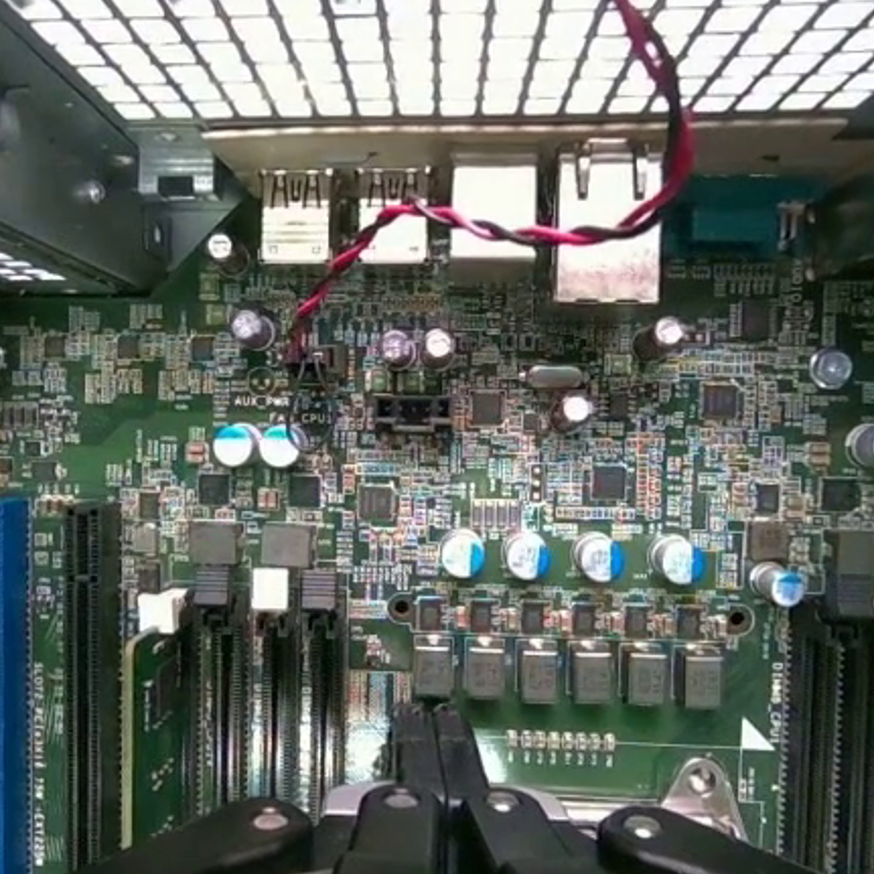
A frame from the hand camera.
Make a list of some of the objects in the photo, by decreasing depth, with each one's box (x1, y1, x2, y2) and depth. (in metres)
1. black memory slot: [63, 503, 124, 870], 0.159 m
2. silver cylindrical capacitor: [211, 424, 262, 468], 0.155 m
3. silver cylindrical capacitor: [260, 424, 308, 470], 0.154 m
4. silver cylindrical capacitor: [438, 527, 485, 580], 0.152 m
5. silver cylindrical capacitor: [807, 347, 854, 391], 0.152 m
6. silver cylindrical capacitor: [229, 308, 278, 351], 0.152 m
7. silver cylindrical capacitor: [503, 531, 552, 582], 0.152 m
8. silver cylindrical capacitor: [572, 533, 625, 584], 0.150 m
9. silver cylindrical capacitor: [649, 533, 704, 586], 0.150 m
10. silver cylindrical capacitor: [379, 329, 418, 371], 0.148 m
11. silver cylindrical capacitor: [750, 562, 807, 608], 0.147 m
12. silver cylindrical capacitor: [422, 329, 456, 371], 0.147 m
13. silver cylindrical capacitor: [550, 391, 594, 434], 0.146 m
14. silver cylindrical capacitor: [633, 316, 685, 363], 0.145 m

